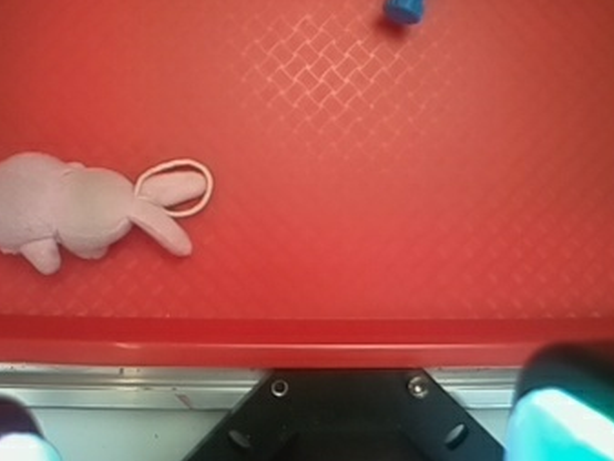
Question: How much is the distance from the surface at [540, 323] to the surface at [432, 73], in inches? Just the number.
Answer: 4.9

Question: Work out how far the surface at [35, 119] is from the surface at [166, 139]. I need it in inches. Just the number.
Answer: 2.4

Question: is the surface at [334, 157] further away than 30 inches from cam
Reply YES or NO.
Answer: NO

